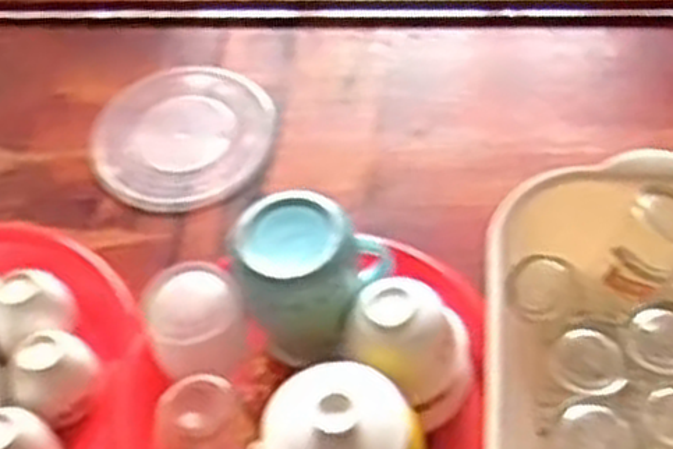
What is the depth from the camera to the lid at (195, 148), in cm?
91.3
